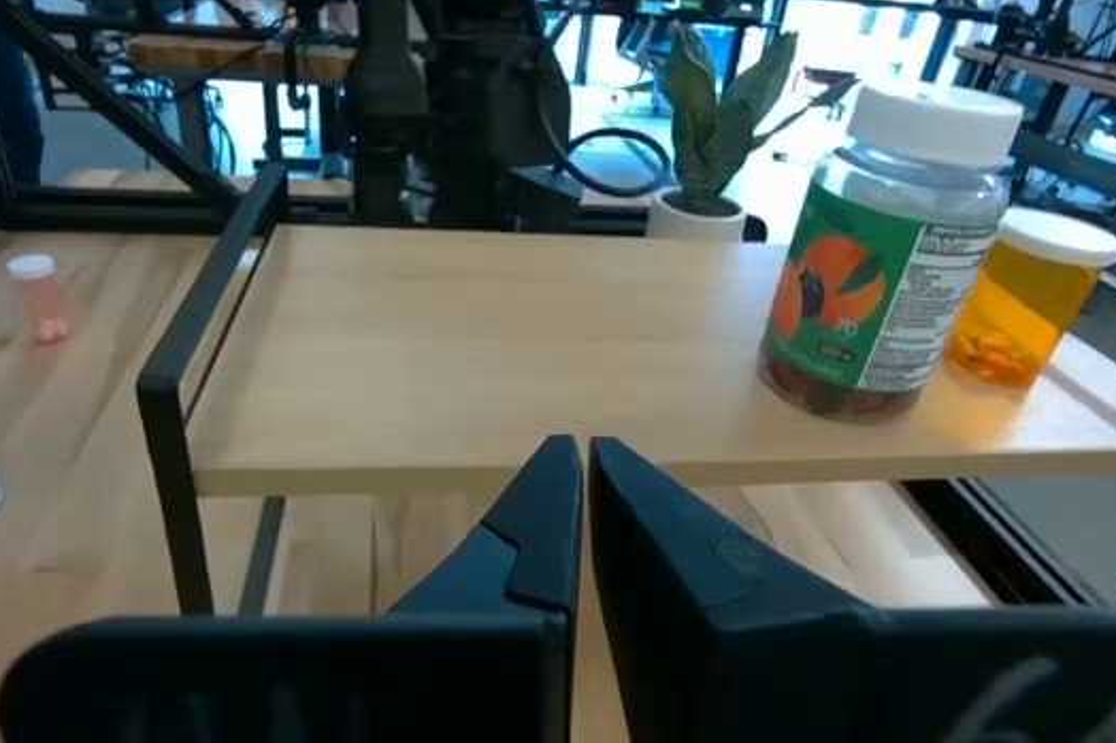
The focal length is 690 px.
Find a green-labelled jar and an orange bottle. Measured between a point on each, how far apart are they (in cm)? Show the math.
Green-labelled jar: at (882, 279), depth ≈ 23.2 cm
Orange bottle: at (1029, 301), depth ≈ 27.6 cm
Gap in the image plane ≈ 8.4 cm
Depth gap = 27.6 - 23.2 = 4.4 cm
Total distance = sqrt(gap in the image plane^2 + depth gap^2) = sqrt(8.4^2 + 4.4^2) = 9.5 cm
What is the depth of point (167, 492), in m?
0.208
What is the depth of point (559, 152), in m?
0.452
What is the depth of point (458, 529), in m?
0.393
